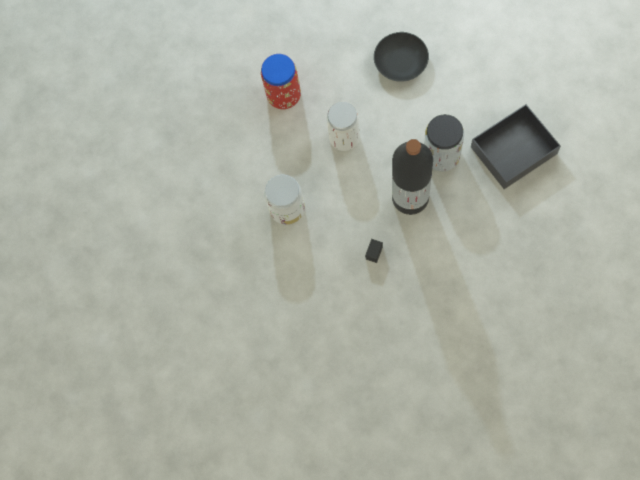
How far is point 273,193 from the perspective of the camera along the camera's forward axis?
2.226 m

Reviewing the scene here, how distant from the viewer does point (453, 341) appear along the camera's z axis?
7.289 ft

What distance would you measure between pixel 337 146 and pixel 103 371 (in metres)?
0.755

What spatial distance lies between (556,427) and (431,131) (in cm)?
70.7

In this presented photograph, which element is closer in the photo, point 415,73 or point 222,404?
point 222,404

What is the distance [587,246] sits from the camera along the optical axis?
2.267 metres

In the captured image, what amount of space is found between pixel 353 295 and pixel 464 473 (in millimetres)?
464

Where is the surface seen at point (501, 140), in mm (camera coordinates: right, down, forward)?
(433, -237, 2357)

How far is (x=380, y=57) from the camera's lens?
2.434 meters

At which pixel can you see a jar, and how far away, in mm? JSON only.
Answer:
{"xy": [284, 199], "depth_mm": 2219}

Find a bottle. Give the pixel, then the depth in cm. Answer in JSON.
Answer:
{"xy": [411, 177], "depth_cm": 209.5}

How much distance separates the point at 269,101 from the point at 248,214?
0.288m

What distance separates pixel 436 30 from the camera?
246.0cm

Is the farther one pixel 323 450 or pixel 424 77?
pixel 424 77

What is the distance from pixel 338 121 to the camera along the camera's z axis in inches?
89.01

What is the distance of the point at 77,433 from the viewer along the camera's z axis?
2216mm

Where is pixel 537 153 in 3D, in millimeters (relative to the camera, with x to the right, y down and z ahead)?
(515, -205, 2341)

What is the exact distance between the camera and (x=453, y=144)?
7.256 feet
